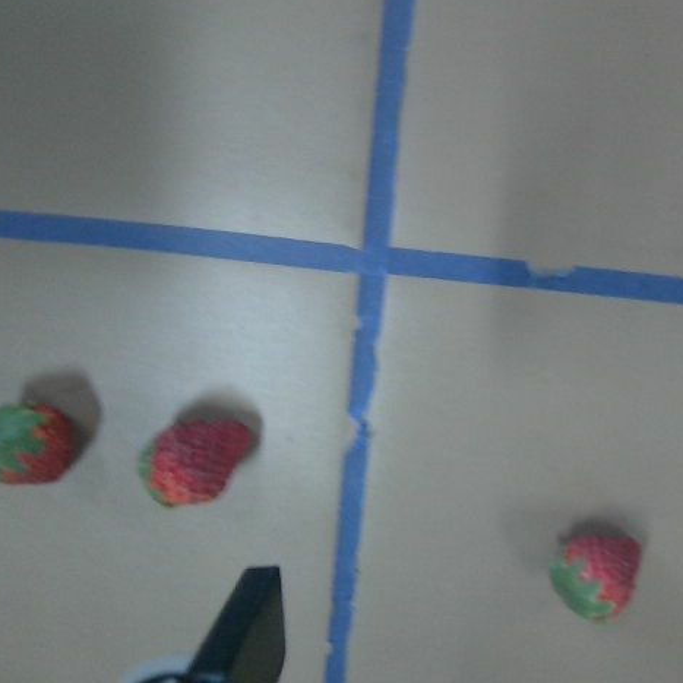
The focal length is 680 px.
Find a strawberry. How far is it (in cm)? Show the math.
Position in the image: (595, 566)
Opposite edges: (552, 564), (633, 583)
Apparent size = √((633 − 552)² + (583 − 564)²) = 83 px
Real size ≈ 3.0 cm
Depth = focal length × real size / apparent size = 680 × 3.0 / 83 = 24.6 cm
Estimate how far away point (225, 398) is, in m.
0.258
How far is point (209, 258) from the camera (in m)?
0.240
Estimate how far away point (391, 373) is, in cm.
25.3
